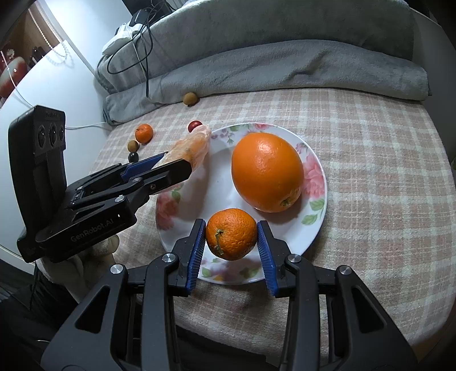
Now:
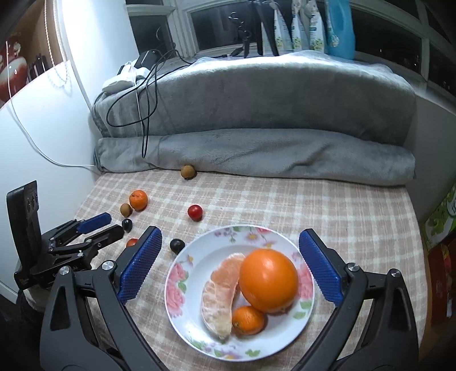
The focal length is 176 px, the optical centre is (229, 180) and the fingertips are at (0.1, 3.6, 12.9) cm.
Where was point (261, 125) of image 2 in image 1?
[255, 43]
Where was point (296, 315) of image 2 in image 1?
[306, 220]
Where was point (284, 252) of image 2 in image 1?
[283, 138]
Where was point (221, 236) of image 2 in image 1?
[217, 138]
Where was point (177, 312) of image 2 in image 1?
[168, 223]
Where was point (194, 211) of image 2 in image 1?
[194, 126]
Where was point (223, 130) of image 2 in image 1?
[219, 54]
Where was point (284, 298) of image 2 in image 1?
[286, 187]
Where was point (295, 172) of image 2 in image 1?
[297, 81]
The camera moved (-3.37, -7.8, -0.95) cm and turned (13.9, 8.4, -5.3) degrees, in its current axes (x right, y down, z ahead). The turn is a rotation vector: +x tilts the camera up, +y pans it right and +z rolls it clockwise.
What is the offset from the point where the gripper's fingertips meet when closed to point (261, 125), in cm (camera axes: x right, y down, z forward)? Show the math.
Match in image 1: (255, 43)
Lens distortion: too large to triangulate
Depth by eye ~ 32.3 cm
Right of the camera ~ 6.2 cm
Down from the camera ~ -10.4 cm
From the fingertips = (right, down, depth) - fingertips = (6.2, -10.4, 32.3) - (0.1, 3.6, 12.9) = (6.1, -14.0, 19.4) cm
Between the fingers? no
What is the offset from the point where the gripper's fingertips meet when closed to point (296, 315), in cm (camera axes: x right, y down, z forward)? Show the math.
Match in image 1: (306, 220)
Lens distortion: too large to triangulate
Depth by eye ~ 14.0 cm
Right of the camera ~ 7.4 cm
Down from the camera ~ 14.9 cm
From the fingertips = (right, down, depth) - fingertips = (7.4, 14.9, 14.0) - (0.1, 3.6, 12.9) = (7.3, 11.3, 1.1) cm
Between the fingers? no
